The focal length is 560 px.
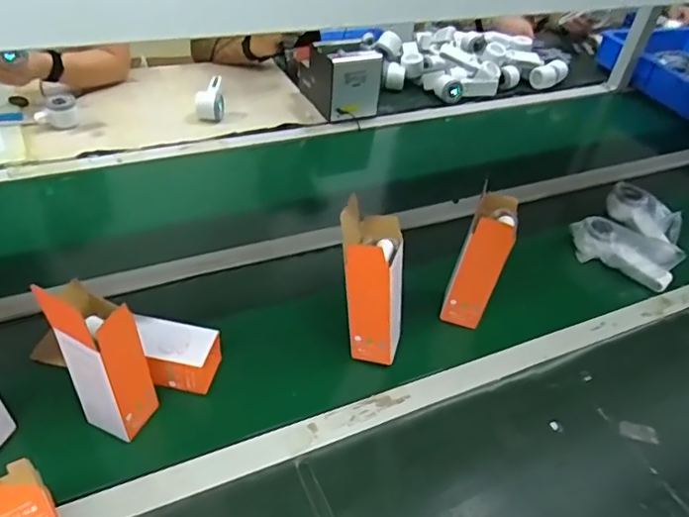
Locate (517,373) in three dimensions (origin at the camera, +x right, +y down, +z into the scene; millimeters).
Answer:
(245, 164, 796)

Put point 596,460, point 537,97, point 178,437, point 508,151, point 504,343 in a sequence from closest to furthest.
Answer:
point 596,460, point 178,437, point 504,343, point 537,97, point 508,151

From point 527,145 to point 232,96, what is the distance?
0.973 meters

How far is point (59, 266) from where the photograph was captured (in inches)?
65.50

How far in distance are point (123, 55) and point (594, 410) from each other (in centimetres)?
127.1

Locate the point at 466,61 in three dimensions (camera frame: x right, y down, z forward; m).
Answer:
(0.334, -0.537, 1.532)

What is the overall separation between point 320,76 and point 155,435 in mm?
876

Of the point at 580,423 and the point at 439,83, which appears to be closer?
the point at 580,423

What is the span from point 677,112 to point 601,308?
0.891 meters

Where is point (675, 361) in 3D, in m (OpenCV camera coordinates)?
(0.530, 0.166, 0.897)

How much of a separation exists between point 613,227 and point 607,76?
98.4cm

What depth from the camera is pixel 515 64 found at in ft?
5.051

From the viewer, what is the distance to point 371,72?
1.292 m

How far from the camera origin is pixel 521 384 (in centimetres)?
77.5

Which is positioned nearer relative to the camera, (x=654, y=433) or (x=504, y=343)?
(x=654, y=433)

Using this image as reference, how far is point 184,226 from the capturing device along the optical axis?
1.895m

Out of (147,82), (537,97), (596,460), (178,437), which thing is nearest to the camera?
(596,460)

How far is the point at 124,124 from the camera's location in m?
1.236

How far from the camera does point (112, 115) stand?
1258 mm

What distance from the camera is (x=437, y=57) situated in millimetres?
1554

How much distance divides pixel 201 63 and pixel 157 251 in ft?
2.139

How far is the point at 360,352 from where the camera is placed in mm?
784

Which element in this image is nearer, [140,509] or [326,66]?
[140,509]
